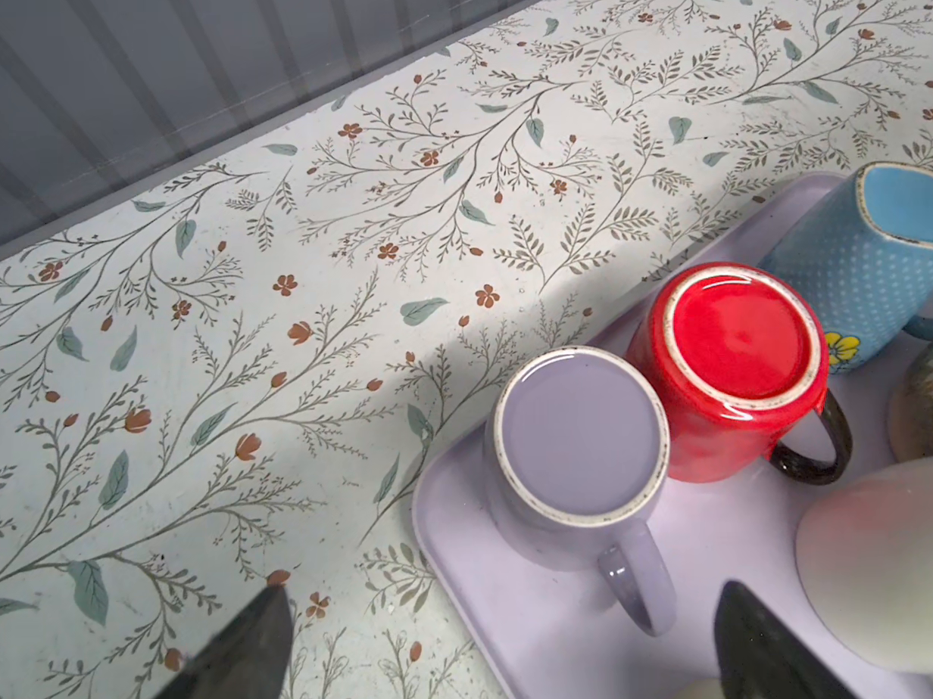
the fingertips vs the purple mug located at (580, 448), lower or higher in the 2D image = Lower
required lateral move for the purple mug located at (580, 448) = Right
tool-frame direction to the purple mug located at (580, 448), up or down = Down
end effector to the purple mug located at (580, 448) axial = 4 inches
